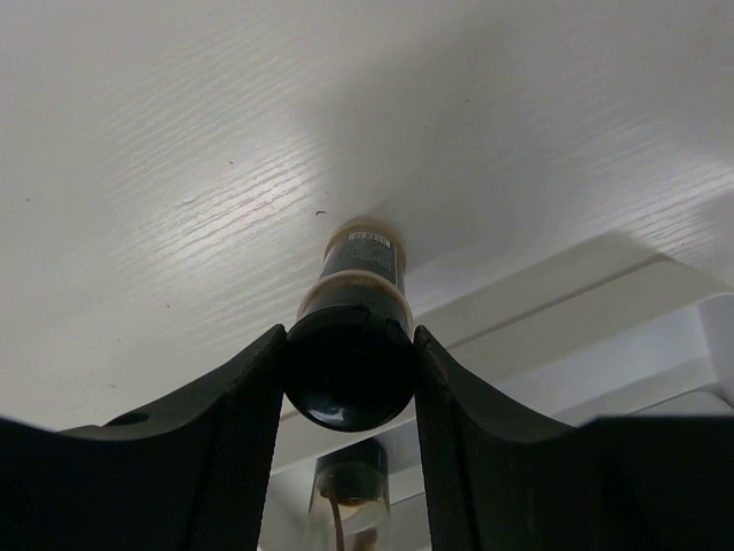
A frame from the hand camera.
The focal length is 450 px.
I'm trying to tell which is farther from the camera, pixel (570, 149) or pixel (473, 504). pixel (570, 149)
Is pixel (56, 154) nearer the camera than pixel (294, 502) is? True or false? true
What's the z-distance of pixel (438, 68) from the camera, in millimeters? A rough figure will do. approx. 193 mm
